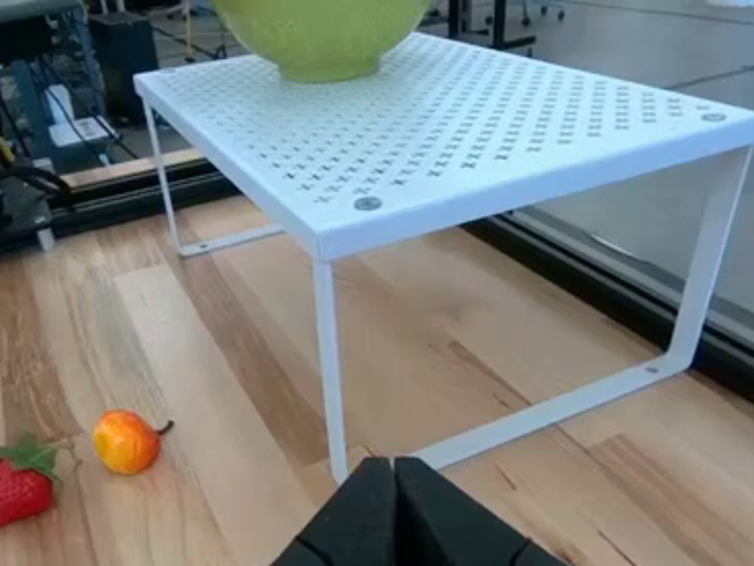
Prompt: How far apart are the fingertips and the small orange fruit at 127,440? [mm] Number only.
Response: 245

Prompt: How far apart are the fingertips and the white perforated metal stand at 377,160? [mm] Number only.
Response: 202

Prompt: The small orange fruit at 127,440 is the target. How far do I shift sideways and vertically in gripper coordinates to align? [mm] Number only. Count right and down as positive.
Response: (-113, 92)

